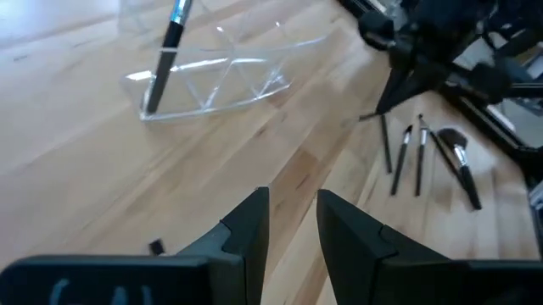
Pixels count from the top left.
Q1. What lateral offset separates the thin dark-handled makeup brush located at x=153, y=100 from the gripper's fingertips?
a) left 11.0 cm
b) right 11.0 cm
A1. a

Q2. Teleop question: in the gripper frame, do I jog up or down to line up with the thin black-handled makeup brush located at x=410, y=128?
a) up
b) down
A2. b

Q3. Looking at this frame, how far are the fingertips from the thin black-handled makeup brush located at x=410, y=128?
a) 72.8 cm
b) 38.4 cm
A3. b

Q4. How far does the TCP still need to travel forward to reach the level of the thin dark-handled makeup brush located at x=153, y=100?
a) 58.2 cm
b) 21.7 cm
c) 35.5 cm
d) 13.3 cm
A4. d

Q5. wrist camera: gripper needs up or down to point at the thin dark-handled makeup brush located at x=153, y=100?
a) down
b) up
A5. b

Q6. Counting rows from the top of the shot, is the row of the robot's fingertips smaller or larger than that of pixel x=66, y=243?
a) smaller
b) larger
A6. a

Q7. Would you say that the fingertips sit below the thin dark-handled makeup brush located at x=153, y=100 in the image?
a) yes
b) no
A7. a

